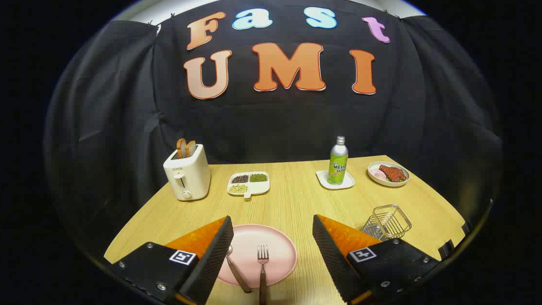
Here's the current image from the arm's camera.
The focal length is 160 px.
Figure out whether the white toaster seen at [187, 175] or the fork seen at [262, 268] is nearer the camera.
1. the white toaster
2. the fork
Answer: 2. the fork
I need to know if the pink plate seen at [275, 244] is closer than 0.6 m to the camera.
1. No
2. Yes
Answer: 2. Yes
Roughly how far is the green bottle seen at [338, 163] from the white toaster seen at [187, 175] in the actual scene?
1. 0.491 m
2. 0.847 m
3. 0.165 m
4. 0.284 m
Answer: 1. 0.491 m
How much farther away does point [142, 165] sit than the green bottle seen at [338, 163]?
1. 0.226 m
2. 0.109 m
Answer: 1. 0.226 m
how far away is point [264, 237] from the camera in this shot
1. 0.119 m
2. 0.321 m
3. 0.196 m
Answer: 2. 0.321 m
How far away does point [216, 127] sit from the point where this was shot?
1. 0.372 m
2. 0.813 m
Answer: 2. 0.813 m
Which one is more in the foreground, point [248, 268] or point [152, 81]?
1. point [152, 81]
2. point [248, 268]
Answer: 2. point [248, 268]
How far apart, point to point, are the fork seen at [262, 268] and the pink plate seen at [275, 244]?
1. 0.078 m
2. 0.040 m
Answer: 1. 0.078 m
